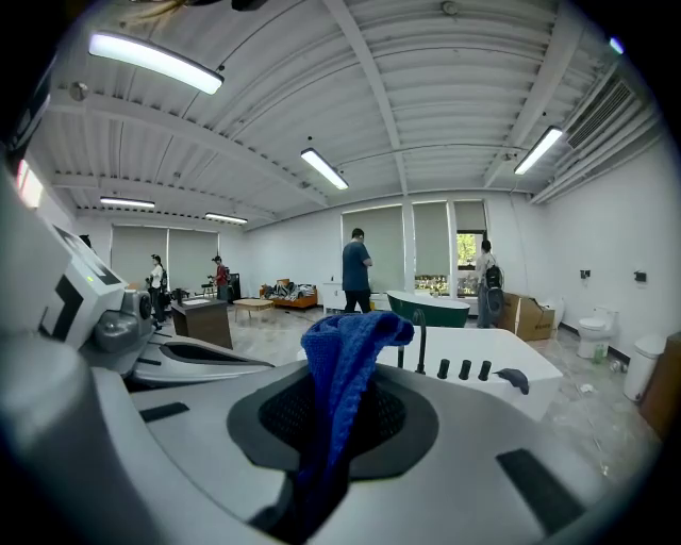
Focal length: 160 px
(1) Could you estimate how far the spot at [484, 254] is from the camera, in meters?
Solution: 2.238 m.
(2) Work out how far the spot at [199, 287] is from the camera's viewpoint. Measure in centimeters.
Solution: 413.8 cm.
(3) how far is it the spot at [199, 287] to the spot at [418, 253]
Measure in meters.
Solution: 6.196 m.
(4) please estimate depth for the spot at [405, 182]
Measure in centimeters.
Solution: 270.3 cm.
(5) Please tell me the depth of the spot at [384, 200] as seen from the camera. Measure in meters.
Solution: 3.484 m.
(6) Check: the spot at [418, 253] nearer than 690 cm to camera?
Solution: Yes.
